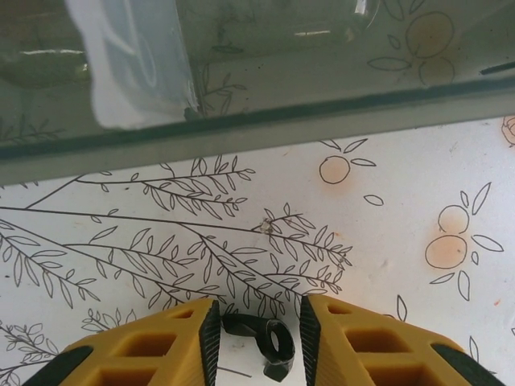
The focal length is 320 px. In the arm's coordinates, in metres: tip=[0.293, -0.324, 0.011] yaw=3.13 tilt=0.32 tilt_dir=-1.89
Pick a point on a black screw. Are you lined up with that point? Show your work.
Black screw: at (241, 326)
Spot straight below the gripper: (260, 311)
Error right in the picture ≈ -0.006 m
Error up in the picture ≈ -0.004 m
Picture right, in the arm's axes = (cos(yaw), sin(yaw)) = (cos(3.13), sin(3.13)) = (-1.000, 0.012)
Picture up, in the arm's axes = (-sin(yaw), cos(yaw)) = (-0.012, -1.000)
Move = error right × picture right + error up × picture up = -0.006 × (-1.000, 0.012) + (-0.004) × (-0.012, -1.000) = (0.006, 0.004) m
New position = tip + move = (0.293, -0.324) + (0.006, 0.004) = (0.299, -0.320) m
Length of the move = √(0.006² + 0.004²) = 0.007 m
Lined up (within 0.02 m)? 0.007 < 0.02, so yes
